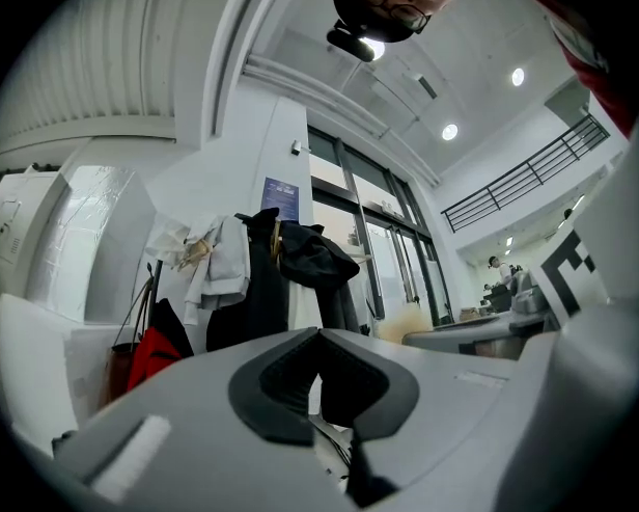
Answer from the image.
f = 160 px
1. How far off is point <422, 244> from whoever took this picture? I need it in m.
3.368 meters
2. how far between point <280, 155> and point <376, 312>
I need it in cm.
205.5 centimeters
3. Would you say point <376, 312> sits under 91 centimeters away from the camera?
no
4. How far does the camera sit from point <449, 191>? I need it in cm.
436.3 centimeters
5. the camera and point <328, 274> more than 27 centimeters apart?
yes
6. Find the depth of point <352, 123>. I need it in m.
3.002 meters
